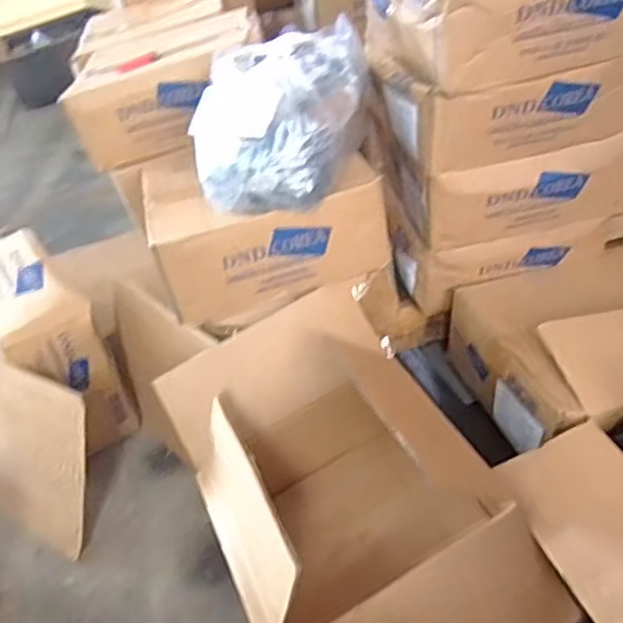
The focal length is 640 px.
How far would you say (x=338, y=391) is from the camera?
35.49 inches

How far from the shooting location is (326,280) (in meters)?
0.90

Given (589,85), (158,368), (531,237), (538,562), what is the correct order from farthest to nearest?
(158,368), (531,237), (589,85), (538,562)

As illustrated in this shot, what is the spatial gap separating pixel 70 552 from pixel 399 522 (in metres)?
0.47

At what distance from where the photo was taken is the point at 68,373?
0.96 m

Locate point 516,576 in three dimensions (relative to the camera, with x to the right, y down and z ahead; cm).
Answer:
(21.3, 27.6, 68.0)

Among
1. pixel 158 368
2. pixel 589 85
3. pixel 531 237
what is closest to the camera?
pixel 589 85

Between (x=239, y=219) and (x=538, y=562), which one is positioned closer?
(x=538, y=562)

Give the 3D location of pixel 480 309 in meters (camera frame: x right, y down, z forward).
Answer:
(0.245, -0.003, 0.927)

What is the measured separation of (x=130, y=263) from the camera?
1.08 m

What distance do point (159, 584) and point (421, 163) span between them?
26.88 inches

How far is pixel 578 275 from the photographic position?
0.99m

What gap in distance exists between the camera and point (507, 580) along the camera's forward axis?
2.228ft

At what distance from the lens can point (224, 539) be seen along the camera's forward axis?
2.546 feet

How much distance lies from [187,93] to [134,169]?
152 millimetres

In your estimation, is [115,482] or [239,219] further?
[115,482]

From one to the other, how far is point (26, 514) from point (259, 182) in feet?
2.00

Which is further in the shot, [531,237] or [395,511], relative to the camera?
[531,237]

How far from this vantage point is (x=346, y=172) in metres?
0.89

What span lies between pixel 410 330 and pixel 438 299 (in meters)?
0.09

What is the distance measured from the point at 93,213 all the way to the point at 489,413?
50.42 inches

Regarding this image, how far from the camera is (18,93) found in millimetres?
2516

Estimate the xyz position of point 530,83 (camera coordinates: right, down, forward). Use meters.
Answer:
(0.278, -0.290, 0.800)
